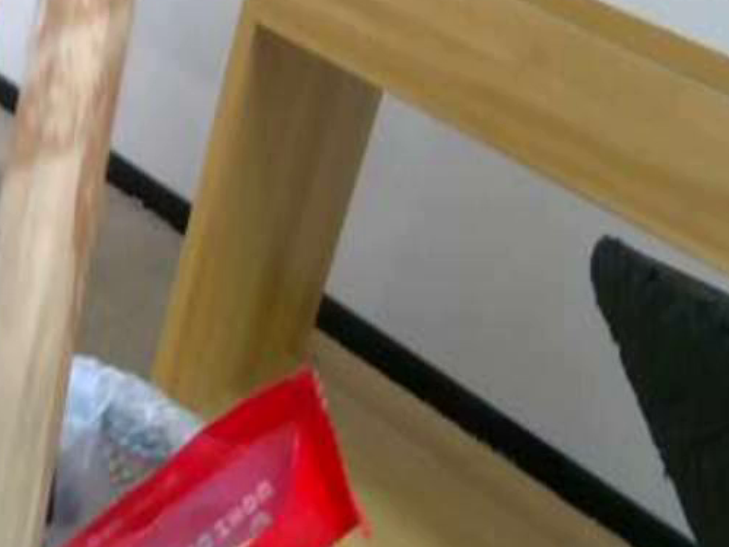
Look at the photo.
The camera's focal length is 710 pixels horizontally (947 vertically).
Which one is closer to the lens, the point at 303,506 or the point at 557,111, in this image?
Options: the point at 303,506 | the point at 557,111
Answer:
the point at 303,506
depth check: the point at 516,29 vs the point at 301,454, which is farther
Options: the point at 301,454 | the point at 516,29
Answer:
the point at 516,29
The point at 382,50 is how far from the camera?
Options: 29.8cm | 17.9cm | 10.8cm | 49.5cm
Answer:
49.5cm
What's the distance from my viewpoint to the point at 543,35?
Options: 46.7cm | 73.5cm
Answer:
46.7cm
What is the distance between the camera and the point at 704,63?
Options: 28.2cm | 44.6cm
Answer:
44.6cm
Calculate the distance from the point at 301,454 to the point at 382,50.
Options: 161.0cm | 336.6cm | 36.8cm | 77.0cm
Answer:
36.8cm
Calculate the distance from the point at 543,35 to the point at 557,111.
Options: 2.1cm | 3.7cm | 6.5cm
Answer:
3.7cm
